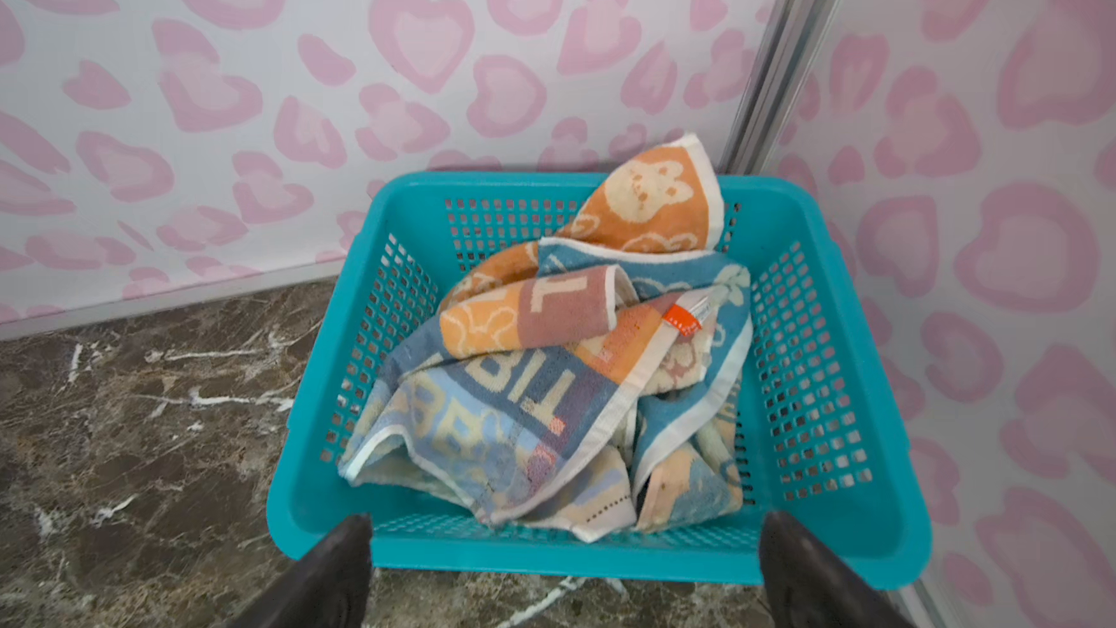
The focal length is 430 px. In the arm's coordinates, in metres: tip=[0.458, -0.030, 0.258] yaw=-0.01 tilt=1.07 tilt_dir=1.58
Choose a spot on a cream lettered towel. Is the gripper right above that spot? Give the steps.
Cream lettered towel: at (485, 424)
Spot straight below the gripper: (572, 574)
Error right in the image ≈ -0.061 m
Error up in the image ≈ 0.088 m
Image right, in the arm's axes = (cos(yaw), sin(yaw)) = (cos(-0.01), sin(-0.01)) = (1.000, -0.010)
Image up, in the arm's axes = (-sin(yaw), cos(yaw)) = (0.010, 1.000)
Move = error right · image right + error up · image up = -0.061 · (1.000, -0.010) + 0.088 · (0.010, 1.000) = (-0.060, 0.089) m
Target = tip + move = (0.458, -0.030) + (-0.060, 0.089) = (0.398, 0.059) m
Distance to move = √((-0.060)² + 0.089²) = 0.107 m
Lined up (within 0.02 m)? 0.107 ≥ 0.02, so no
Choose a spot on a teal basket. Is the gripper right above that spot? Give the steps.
Teal basket: at (552, 556)
Spot straight below the gripper: (572, 574)
Error right in the image ≈ -0.010 m
Error up in the image ≈ 0.008 m
Image right, in the arm's axes = (cos(yaw), sin(yaw)) = (cos(-0.01), sin(-0.01)) = (1.000, -0.010)
Image up, in the arm's axes = (-sin(yaw), cos(yaw)) = (0.010, 1.000)
Move = error right · image right + error up · image up = -0.010 · (1.000, -0.010) + 0.008 · (0.010, 1.000) = (-0.010, 0.008) m
Target = tip + move = (0.458, -0.030) + (-0.010, 0.008) = (0.448, -0.022) m
Distance to move = √((-0.010)² + 0.008²) = 0.013 m
Lined up (within 0.02 m)? 0.013 < 0.02, so yes
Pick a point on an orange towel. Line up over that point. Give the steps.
Orange towel: at (651, 193)
Spot straight below the gripper: (572, 574)
Error right in the image ≈ 0.066 m
Error up in the image ≈ 0.230 m
Image right, in the arm's axes = (cos(yaw), sin(yaw)) = (cos(-0.01), sin(-0.01)) = (1.000, -0.010)
Image up, in the arm's axes = (-sin(yaw), cos(yaw)) = (0.010, 1.000)
Move = error right · image right + error up · image up = 0.066 · (1.000, -0.010) + 0.230 · (0.010, 1.000) = (0.068, 0.229) m
Target = tip + move = (0.458, -0.030) + (0.068, 0.229) = (0.526, 0.199) m
Distance to move = √(0.068² + 0.229²) = 0.239 m
Lined up already (within 0.02 m)? 0.239 ≥ 0.02, so no
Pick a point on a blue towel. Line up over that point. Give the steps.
Blue towel: at (716, 340)
Spot straight below the gripper: (572, 574)
Error right in the image ≈ 0.117 m
Error up in the image ≈ 0.151 m
Image right, in the arm's axes = (cos(yaw), sin(yaw)) = (cos(-0.01), sin(-0.01)) = (1.000, -0.010)
Image up, in the arm's axes = (-sin(yaw), cos(yaw)) = (0.010, 1.000)
Move = error right · image right + error up · image up = 0.117 · (1.000, -0.010) + 0.151 · (0.010, 1.000) = (0.119, 0.150) m
Target = tip + move = (0.458, -0.030) + (0.119, 0.150) = (0.577, 0.120) m
Distance to move = √(0.119² + 0.150²) = 0.191 m
Lined up already (within 0.02 m)? 0.191 ≥ 0.02, so no
